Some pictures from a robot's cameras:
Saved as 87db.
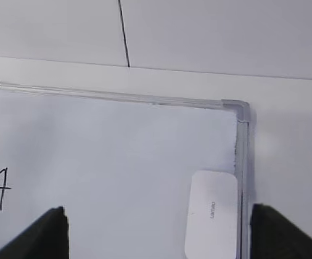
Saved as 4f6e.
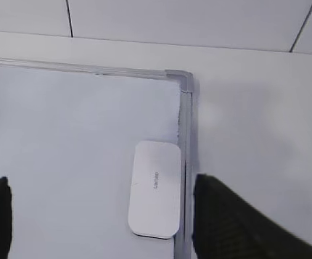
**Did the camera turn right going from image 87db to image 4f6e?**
yes

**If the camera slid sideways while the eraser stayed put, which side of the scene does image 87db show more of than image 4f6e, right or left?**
left

